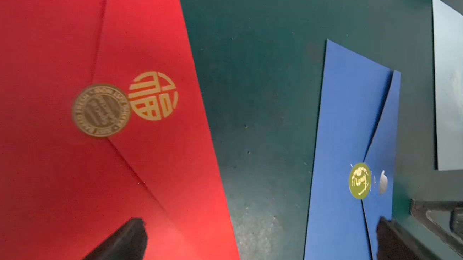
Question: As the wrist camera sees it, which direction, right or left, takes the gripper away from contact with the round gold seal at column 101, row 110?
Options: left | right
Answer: right

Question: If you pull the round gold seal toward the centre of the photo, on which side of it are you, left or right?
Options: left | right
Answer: right

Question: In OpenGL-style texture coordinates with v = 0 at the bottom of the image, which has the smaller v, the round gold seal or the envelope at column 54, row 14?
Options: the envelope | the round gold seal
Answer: the round gold seal

